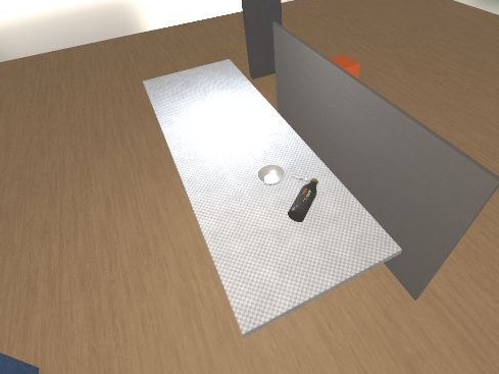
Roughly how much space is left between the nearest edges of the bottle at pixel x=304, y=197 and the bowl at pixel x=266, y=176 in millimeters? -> 88 mm
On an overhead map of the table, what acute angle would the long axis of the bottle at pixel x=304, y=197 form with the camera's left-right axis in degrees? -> 61 degrees
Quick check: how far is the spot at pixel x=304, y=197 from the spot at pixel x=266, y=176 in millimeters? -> 223 mm
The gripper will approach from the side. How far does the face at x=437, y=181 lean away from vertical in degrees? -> 0 degrees
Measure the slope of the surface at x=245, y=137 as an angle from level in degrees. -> 0 degrees
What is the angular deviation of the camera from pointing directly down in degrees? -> 43 degrees
